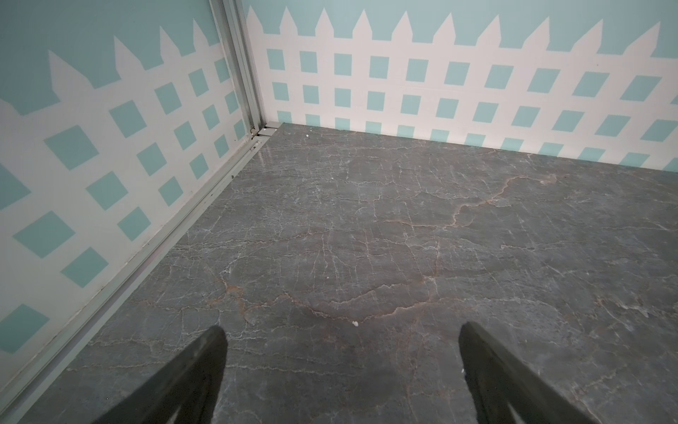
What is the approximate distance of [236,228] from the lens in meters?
0.27

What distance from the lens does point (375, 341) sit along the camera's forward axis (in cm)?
18.6

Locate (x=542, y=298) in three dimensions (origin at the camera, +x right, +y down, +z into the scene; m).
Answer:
(0.178, 0.077, 0.210)

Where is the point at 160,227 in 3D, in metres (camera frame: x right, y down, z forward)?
(-0.245, 0.027, 0.319)

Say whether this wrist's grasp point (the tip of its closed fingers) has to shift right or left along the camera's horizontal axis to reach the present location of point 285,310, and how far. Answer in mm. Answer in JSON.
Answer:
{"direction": "left", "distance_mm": 48}

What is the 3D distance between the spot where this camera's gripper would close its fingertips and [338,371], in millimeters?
98

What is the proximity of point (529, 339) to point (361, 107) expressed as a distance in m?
0.37

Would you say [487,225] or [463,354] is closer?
[463,354]

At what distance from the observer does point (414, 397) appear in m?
0.16

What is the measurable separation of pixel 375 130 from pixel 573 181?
30.0 cm

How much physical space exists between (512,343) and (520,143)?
34.3 centimetres

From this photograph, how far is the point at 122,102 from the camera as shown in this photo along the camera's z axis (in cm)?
25.7

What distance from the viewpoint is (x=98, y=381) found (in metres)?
0.17

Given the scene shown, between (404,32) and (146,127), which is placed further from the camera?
(404,32)

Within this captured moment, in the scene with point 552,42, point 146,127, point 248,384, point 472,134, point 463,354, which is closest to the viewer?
point 463,354

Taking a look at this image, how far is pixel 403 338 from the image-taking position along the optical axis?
18.7cm

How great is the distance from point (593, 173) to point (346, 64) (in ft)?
1.30

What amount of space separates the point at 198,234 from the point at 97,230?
103mm

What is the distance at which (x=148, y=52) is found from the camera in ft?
0.90

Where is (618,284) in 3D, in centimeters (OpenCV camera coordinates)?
(25.6, 6.9, 21.9)

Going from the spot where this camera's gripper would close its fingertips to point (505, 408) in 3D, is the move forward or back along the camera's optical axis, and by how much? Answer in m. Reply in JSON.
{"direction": "back", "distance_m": 0.019}

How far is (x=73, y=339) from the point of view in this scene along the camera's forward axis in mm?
202

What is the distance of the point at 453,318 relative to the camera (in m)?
0.20

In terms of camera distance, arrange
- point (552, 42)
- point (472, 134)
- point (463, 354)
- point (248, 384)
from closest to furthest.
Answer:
point (463, 354)
point (248, 384)
point (552, 42)
point (472, 134)

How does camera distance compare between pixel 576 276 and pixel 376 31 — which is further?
pixel 376 31

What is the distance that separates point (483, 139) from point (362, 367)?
0.40m

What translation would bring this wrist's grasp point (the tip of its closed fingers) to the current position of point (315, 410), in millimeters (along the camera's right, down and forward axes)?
(-18, 76, 61)
